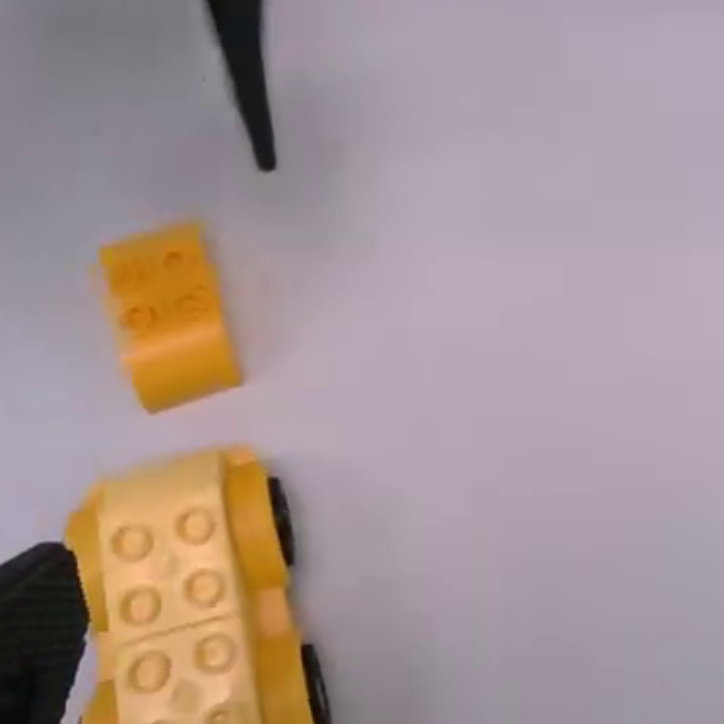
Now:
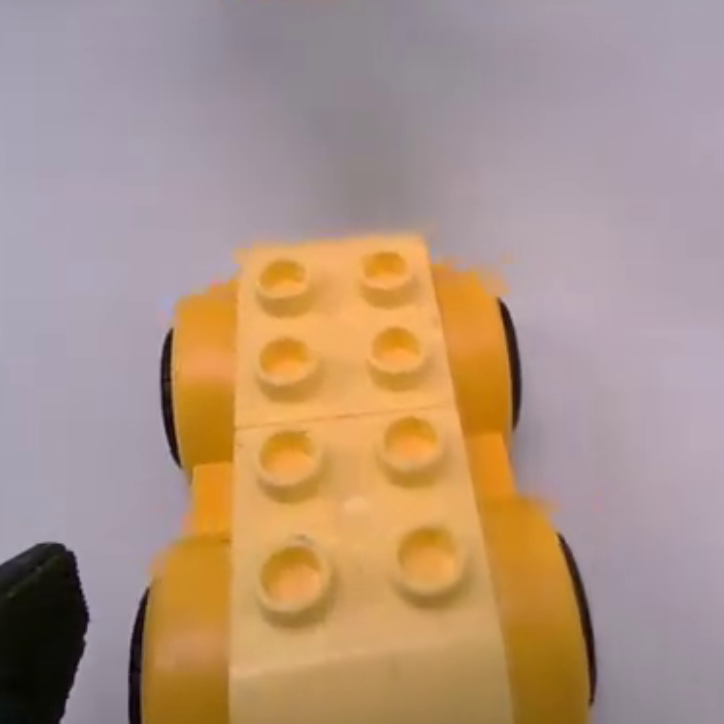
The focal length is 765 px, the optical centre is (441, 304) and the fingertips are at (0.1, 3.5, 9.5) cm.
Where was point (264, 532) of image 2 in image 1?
[135, 717]
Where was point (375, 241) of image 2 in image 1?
[183, 496]
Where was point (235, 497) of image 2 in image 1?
[117, 692]
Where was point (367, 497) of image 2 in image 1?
[191, 686]
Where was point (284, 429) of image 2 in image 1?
[140, 652]
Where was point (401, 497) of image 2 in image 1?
[210, 683]
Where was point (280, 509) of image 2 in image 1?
[142, 699]
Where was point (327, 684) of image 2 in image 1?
out of view
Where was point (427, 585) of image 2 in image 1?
out of view
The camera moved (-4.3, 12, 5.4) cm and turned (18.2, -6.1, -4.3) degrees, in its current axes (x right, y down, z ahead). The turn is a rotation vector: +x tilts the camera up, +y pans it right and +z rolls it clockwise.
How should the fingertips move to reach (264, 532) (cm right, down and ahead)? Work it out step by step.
In image 1: (135, 717)
Lens distortion: small
With the camera's turn undone = (135, 717) rotated by (-18.2, 6.1, 4.3) degrees = (114, 1050)
Disparity in y = 1050 - 532 = 518 px
Pixels from centre = 1050 - 304 = 746 px
Depth = (focal length × move down - pixels from centre × move ahead) / disparity = (765 × 12 - 746 × 5.4) / 518 = (9180 - 4028.4) / 518 = 5151.6 / 518 = 9.9 cm
Right of the camera = (x - centre x) × depth / focal length = (264 - 441) × 9.9 / 765 = -2.3 cm
Down from the camera = (y - centre y) × depth / focal length = (532 - 304) × 9.9 / 765 = 3.0 cm
From the fingertips = (right, down, depth) - fingertips = (-2.3, 3.0, 9.9) - (0.1, 3.5, 9.5) = (-2.4, -0.5, 0.4) cm
If I closed now, would that point be between the fingertips? maybe
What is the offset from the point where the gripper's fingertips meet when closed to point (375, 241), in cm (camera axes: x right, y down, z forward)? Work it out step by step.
In image 1: (183, 496)
Lens distortion: small
With the camera's turn undone = (183, 496) rotated by (-18.2, 6.1, 4.3) degrees = (218, 755)
Disparity in y = 755 - 241 = 514 px
Pixels from centre = 755 - 304 = 451 px
Depth = (focal length × move down - pixels from centre × move ahead) / disparity = (765 × 12 - 451 × 5.4) / 514 = (9180 - 2435.4) / 514 = 6744.6 / 514 = 13.1 cm
Right of the camera = (x - centre x) × depth / focal length = (375 - 441) × 13.1 / 765 = -1.1 cm
Down from the camera = (y - centre y) × depth / focal length = (241 - 304) × 13.1 / 765 = -1.1 cm
From the fingertips = (right, down, depth) - fingertips = (-1.1, -1.1, 13.1) - (0.1, 3.5, 9.5) = (-1.2, -4.6, 3.6) cm
If I closed now, would that point be between the fingertips? no
